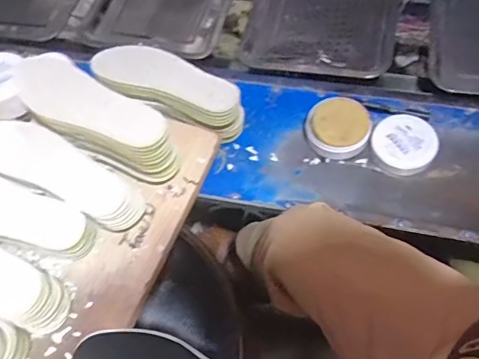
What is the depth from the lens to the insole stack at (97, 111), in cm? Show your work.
Edges: (14, 71), (179, 163)
True span across the line of sight ≈ 28.8 cm
Span in the image = √((179 − 14)² + (163 − 71)²) = 189 px
Focal length ≈ 440 px
Distance from the camera = focal length × true span / span in the image = 440 × 28.8 / 189 = 67.0 cm
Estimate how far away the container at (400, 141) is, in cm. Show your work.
Edges: (370, 144), (439, 144)
True span across the line of sight ≈ 11.5 cm
Span in the image = 439 − 370 = 69 px
Distance from the camera = focal length × true span / span in the image = 440 × 11.5 / 69 = 73.3 cm
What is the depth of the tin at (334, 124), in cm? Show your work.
Edges: (303, 128), (372, 128)
True span across the line of sight ≈ 11.4 cm
Span in the image = 372 − 303 = 69 px
Distance from the camera = focal length × true span / span in the image = 440 × 11.4 / 69 = 72.7 cm
